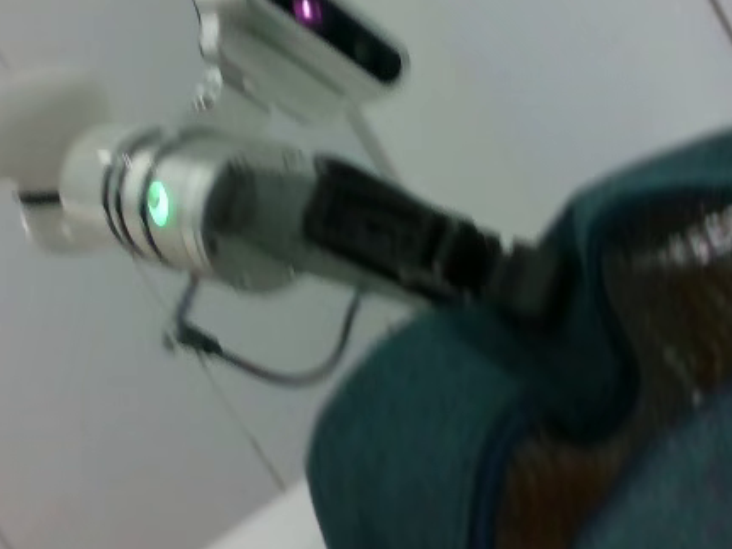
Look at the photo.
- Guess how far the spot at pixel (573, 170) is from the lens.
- It's 105.7 cm away.
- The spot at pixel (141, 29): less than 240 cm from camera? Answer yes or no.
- Yes
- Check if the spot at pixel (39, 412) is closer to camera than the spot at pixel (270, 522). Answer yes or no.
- No
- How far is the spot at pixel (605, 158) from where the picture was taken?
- 98.3 cm from the camera.
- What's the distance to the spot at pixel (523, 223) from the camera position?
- 126.5 cm from the camera.
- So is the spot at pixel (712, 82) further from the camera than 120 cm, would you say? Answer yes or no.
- No
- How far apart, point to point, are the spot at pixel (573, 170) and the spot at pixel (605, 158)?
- Roughly 7.5 cm in a straight line.
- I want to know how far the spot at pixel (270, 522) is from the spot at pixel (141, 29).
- Estimated: 92.4 cm.
